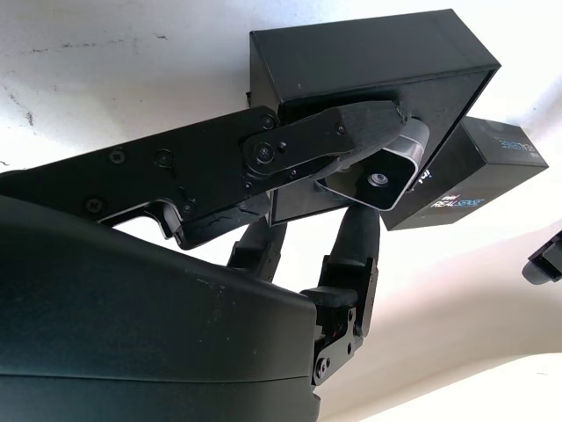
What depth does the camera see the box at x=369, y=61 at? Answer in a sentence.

From the lens, the box at x=369, y=61 is about 0.120 meters away.

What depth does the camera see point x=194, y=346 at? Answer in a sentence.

From the lens, point x=194, y=346 is about 0.063 meters away.

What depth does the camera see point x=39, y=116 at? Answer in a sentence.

From the lens, point x=39, y=116 is about 0.126 meters away.

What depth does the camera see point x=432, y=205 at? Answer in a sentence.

From the lens, point x=432, y=205 is about 0.245 meters away.

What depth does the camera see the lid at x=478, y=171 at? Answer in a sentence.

From the lens, the lid at x=478, y=171 is about 0.213 meters away.

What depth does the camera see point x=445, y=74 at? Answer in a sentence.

From the lens, point x=445, y=74 is about 0.121 meters away.

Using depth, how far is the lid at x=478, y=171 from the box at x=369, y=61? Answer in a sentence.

The box at x=369, y=61 lies at a distance from the lid at x=478, y=171 of about 0.132 meters.

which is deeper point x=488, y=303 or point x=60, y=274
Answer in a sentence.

Comparing how far point x=488, y=303 and point x=60, y=274 are from the camera, the farther is point x=488, y=303.

